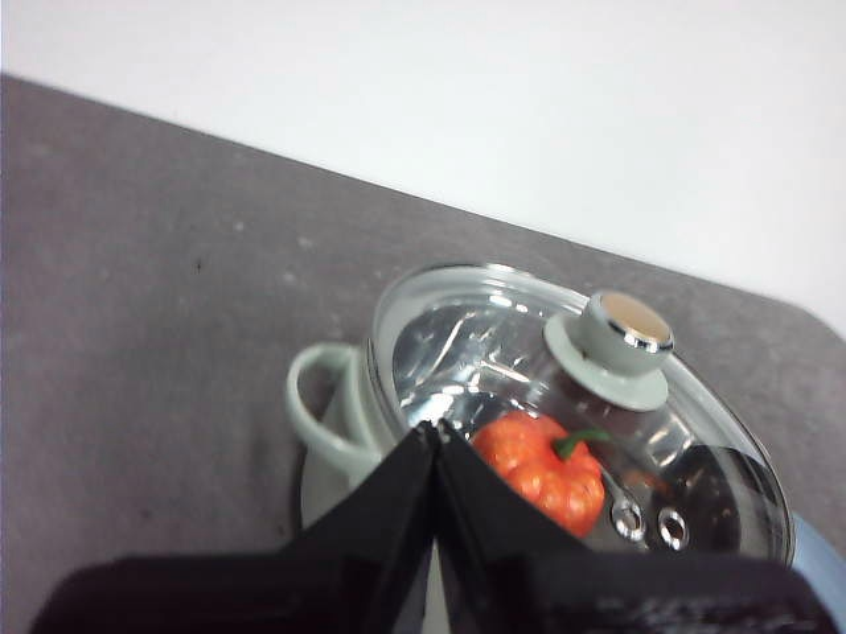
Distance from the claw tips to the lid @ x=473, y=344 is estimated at 267 millimetres.
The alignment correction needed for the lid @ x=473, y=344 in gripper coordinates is 27 millimetres right and 84 millimetres down.
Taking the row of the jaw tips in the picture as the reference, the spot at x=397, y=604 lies below it.
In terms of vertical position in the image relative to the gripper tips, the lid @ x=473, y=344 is further up.
